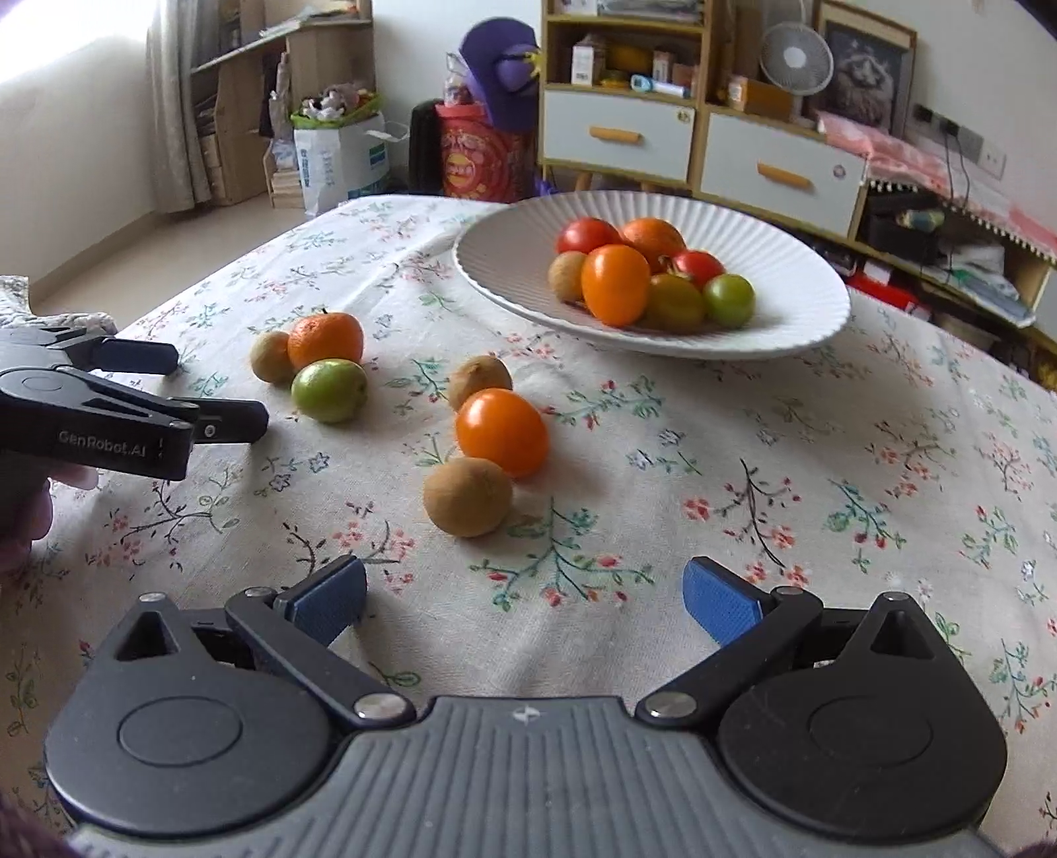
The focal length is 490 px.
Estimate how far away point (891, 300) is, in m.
0.874
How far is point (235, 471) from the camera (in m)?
0.183
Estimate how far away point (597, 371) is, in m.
0.229
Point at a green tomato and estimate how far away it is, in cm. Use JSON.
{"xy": [728, 293], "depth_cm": 21.0}
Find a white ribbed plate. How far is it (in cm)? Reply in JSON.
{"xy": [504, 254], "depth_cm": 25.7}
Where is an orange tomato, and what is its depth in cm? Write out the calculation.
Pixel: (501, 427)
Opposite edges: (460, 410), (548, 451)
Span in pixels = sqrt((548 - 460)**2 + (451 - 410)**2) = 97 px
Physical span ~ 3.5 cm
Distance from the camera = focal length * physical span / span in pixels = 490 * 3.5 / 97 = 17.7 cm
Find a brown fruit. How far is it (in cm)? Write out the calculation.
Pixel: (468, 495)
Opposite edges: (423, 497), (512, 497)
Span in pixels = 512 - 423 = 89 px
Physical span ~ 2.9 cm
Distance from the camera = focal length * physical span / span in pixels = 490 * 2.9 / 89 = 16.0 cm
